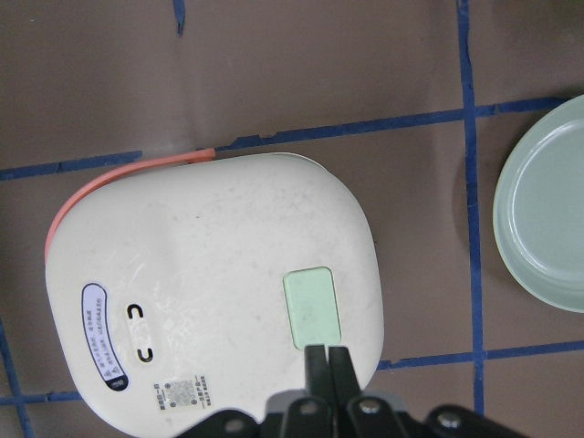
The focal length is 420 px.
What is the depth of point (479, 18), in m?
0.366
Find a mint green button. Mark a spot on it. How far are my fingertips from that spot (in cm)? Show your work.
Where the fingertips would meet: pixel (325, 371), depth ≈ 16.0 cm
Mint green button: pixel (308, 287), depth ≈ 22.2 cm
Ahead = object depth - fingertip depth = 22.2 - 16.0 = 6.2 cm
Right of the fingertips ≈ -0.4 cm
Down from the fingertips ≈ -2.2 cm
Total distance = √(ahead² + right² + down²) = √(6.2² + (-0.4)² + (-2.2)²) = 6.6 cm
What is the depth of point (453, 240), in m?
0.405
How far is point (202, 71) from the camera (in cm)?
38.2
